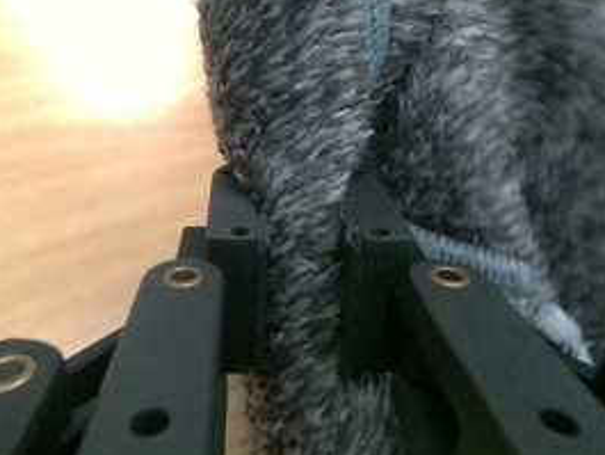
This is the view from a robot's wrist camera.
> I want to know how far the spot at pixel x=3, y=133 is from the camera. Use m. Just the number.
0.205
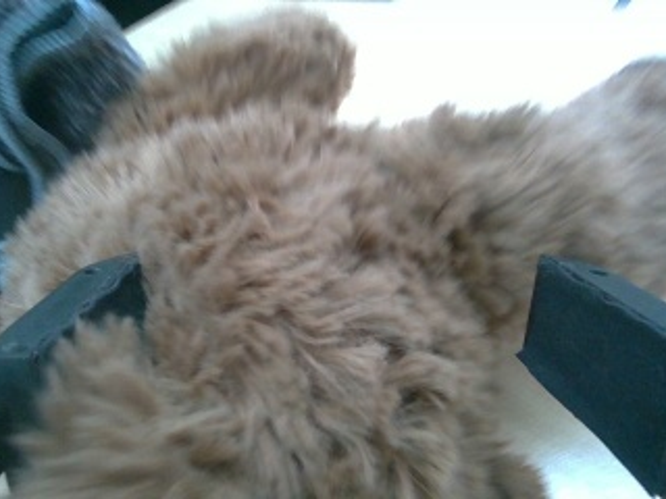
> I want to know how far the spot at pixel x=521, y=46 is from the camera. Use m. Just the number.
0.355
